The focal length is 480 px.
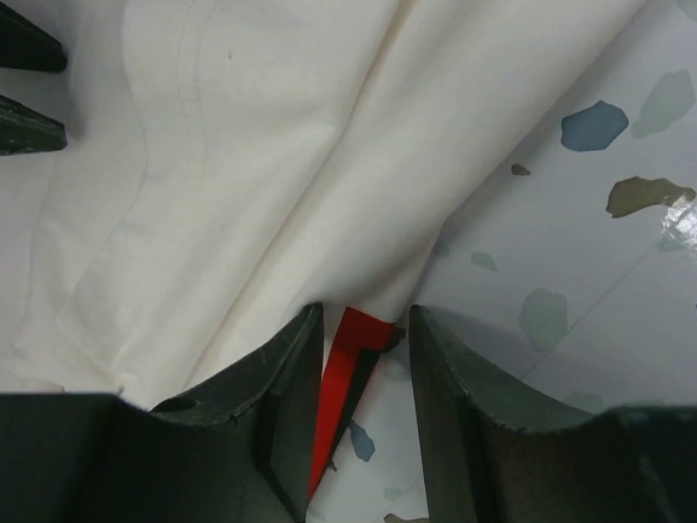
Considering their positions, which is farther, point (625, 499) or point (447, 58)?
point (447, 58)

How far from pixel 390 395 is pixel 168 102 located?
124 mm

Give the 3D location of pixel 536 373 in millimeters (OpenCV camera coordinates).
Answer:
(56, 33, 137)

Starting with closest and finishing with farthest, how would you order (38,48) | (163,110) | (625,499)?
(625,499) → (163,110) → (38,48)

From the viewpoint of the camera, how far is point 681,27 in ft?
0.349

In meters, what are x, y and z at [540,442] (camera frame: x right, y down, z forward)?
(0.018, 0.017, 0.043)

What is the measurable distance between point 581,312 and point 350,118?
0.282ft

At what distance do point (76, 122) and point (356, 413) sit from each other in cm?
17.1

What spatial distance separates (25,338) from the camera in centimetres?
21.0

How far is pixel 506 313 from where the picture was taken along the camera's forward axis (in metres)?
0.138

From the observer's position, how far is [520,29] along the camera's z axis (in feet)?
0.397

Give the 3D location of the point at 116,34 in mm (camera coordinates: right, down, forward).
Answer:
(-91, -89, 189)

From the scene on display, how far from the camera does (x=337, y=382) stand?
0.158m

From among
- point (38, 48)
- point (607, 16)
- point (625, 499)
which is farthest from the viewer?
point (38, 48)

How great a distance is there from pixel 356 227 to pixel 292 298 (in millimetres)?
34

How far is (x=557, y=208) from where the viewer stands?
0.414 feet

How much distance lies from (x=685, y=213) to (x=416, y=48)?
0.081 meters

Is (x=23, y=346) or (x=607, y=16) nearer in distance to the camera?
(x=607, y=16)

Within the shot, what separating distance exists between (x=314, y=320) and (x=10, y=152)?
0.141m

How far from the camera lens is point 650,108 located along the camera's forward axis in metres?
0.112

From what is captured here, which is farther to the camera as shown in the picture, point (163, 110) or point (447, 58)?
point (163, 110)

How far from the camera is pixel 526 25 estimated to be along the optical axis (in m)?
0.120

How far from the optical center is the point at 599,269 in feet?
0.408
